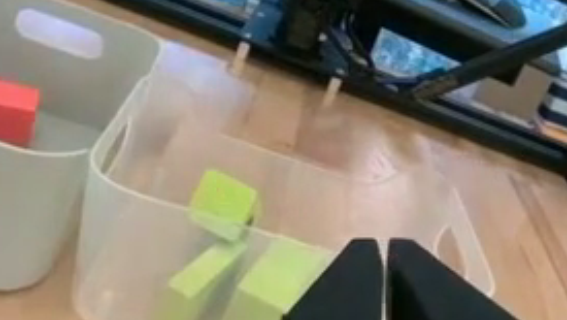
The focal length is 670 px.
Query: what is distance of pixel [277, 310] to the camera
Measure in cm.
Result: Close to 30 centimetres.
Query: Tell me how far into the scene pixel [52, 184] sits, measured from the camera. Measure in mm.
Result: Looks like 292 millimetres.
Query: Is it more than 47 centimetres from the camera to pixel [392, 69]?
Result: yep
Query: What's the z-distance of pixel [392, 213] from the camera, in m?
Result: Around 0.52 metres.
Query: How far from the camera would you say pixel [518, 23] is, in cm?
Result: I'd say 123 centimetres.
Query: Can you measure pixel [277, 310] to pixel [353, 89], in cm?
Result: My estimate is 48 centimetres.
